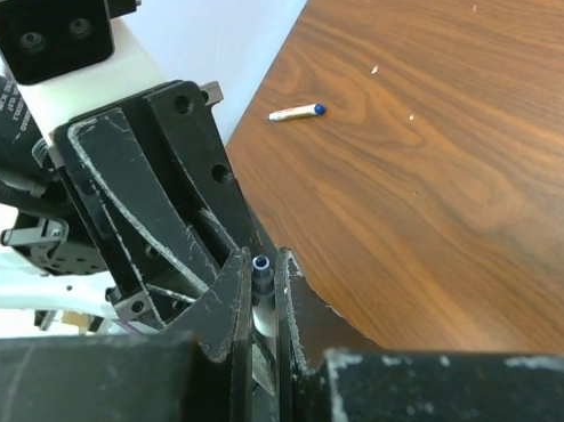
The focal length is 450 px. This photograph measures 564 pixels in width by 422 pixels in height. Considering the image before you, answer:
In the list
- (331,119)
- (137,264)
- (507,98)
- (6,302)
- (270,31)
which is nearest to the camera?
(137,264)

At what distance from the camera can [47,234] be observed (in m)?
0.29

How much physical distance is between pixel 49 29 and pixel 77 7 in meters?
0.01

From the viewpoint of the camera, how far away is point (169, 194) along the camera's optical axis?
17.6 centimetres

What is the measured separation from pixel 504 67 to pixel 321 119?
21.0cm

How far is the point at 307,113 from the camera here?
523 millimetres

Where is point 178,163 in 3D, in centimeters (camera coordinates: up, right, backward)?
(1.9, -4.1, -17.7)

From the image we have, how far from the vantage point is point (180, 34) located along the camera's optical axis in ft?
1.99

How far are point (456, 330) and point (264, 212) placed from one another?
28.8cm

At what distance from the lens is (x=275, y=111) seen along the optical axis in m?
0.60

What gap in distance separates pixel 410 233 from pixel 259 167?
0.27 m

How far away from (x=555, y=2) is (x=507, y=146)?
4.35 inches

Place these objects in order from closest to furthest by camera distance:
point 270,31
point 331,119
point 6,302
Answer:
point 6,302, point 331,119, point 270,31

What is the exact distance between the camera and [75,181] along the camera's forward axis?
0.573 ft

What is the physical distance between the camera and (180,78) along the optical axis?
2.088 ft

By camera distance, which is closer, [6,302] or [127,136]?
[127,136]

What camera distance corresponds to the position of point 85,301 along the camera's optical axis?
0.40 metres

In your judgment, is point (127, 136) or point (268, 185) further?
point (268, 185)

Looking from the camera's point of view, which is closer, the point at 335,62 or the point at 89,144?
the point at 89,144

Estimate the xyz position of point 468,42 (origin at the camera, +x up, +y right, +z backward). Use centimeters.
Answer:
(14.0, 15.6, -37.5)

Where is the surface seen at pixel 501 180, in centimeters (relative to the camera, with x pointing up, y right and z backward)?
(2.1, 15.3, -31.6)

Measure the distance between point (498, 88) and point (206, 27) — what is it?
0.42m

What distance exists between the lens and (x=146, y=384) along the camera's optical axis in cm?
4.5
